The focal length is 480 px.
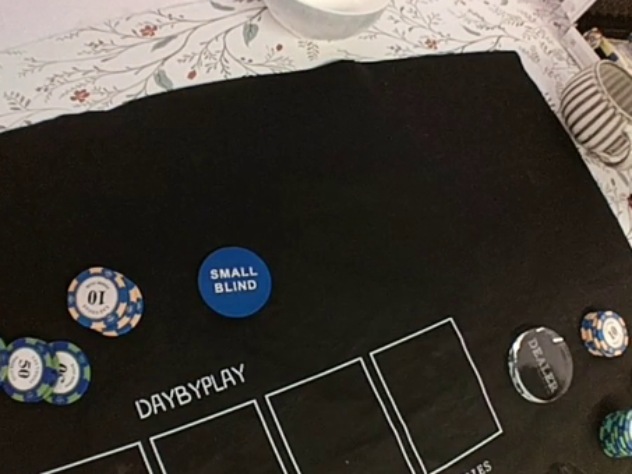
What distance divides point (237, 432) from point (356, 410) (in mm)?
78

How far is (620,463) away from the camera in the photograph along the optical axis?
317 millimetres

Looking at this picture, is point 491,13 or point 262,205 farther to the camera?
point 491,13

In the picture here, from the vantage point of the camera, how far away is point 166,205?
0.32 meters

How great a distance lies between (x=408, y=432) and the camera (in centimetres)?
29.4

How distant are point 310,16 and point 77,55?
204 mm

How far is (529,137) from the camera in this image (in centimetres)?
44.3

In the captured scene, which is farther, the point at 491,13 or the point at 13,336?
the point at 491,13

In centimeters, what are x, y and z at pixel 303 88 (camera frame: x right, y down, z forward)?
(-1.1, -12.7, 39.3)

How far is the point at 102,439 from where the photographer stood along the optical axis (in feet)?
0.82

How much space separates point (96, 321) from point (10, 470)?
112mm

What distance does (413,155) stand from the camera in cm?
39.1

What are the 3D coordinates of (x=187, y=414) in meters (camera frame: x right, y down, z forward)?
(-0.079, 0.107, 0.269)

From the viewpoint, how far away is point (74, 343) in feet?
0.88

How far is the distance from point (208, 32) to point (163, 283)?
23.9 cm

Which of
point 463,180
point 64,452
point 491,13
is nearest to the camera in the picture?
point 64,452

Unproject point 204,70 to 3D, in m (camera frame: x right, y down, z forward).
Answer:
(-0.095, -0.141, 0.381)

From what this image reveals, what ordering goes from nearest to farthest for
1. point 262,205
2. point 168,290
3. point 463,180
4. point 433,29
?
point 168,290, point 262,205, point 463,180, point 433,29

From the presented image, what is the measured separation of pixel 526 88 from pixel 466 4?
0.14m

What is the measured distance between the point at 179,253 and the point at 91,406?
0.379 ft

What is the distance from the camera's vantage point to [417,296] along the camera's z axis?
0.34 meters

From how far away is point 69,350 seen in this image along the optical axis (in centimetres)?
26.5

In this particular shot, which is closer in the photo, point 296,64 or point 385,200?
point 385,200
